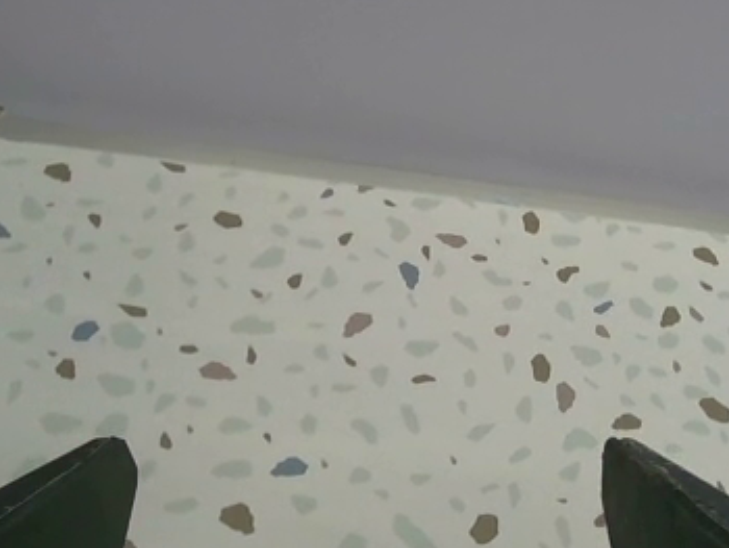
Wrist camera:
Relative to the camera, the point at (151, 71) sits at a depth of 556 mm.
The front-to-back separation from the point at (73, 509) back to the point at (96, 286) is 376 mm.
The point at (225, 253) lies at roughly 522 mm from the camera.
